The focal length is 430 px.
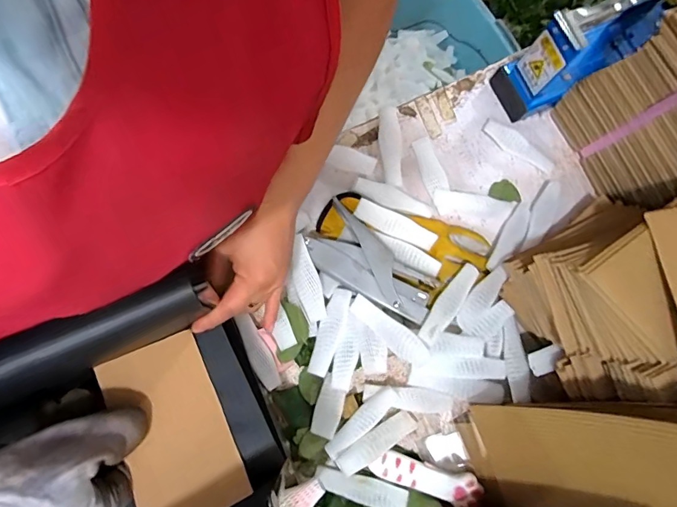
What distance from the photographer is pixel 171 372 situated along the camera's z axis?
1.138 ft

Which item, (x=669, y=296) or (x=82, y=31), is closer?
(x=82, y=31)

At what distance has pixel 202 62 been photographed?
0.151 meters

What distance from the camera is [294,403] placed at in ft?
1.408

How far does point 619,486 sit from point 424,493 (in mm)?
163

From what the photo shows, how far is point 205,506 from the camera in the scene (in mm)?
317

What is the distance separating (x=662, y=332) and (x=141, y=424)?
38.5cm

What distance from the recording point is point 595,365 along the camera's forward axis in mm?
365

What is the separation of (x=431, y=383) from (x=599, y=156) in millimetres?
303

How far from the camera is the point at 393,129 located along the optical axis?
493 millimetres

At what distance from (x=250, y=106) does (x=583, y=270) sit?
0.285 m

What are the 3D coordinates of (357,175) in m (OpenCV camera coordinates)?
(0.020, -0.087, 0.478)

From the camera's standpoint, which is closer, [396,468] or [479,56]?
[396,468]

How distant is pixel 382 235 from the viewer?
1.476 ft

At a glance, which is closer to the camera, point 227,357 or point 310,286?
point 227,357

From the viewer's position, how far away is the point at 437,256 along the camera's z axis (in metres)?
0.453

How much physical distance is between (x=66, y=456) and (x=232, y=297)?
0.151 meters

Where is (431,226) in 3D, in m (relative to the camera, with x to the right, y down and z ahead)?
(0.098, -0.029, 0.466)

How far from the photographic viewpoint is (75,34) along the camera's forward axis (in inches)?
5.03

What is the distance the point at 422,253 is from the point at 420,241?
0.017m

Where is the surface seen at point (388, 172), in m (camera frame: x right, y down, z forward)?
(0.055, -0.091, 0.489)

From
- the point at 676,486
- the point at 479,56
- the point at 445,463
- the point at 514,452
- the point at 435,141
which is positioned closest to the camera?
the point at 676,486

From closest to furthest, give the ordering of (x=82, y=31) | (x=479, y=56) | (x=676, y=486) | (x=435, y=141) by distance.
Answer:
(x=82, y=31), (x=676, y=486), (x=435, y=141), (x=479, y=56)
